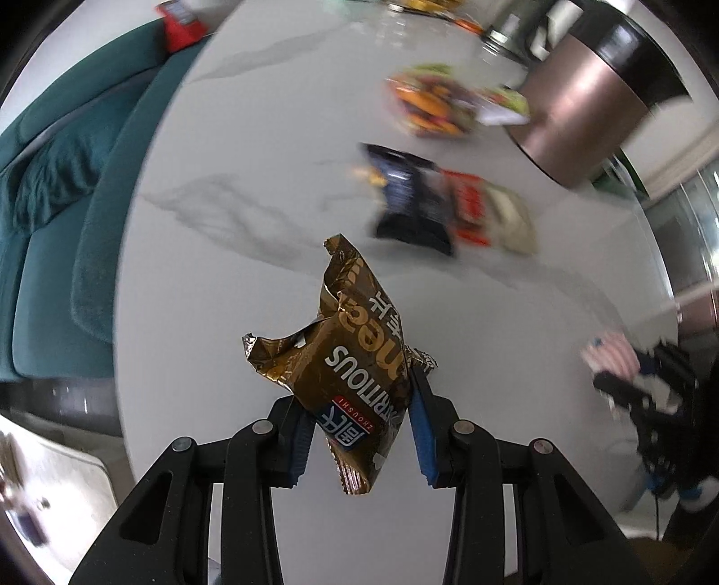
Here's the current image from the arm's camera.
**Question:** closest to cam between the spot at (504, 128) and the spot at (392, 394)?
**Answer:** Of the spot at (504, 128) and the spot at (392, 394), the lower depth value goes to the spot at (392, 394).

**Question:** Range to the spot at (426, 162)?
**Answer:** Along the camera's viewing axis, the spot at (426, 162) is 0.188 metres out.

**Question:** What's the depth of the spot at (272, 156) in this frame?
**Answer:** The spot at (272, 156) has a depth from the camera of 0.177 metres.

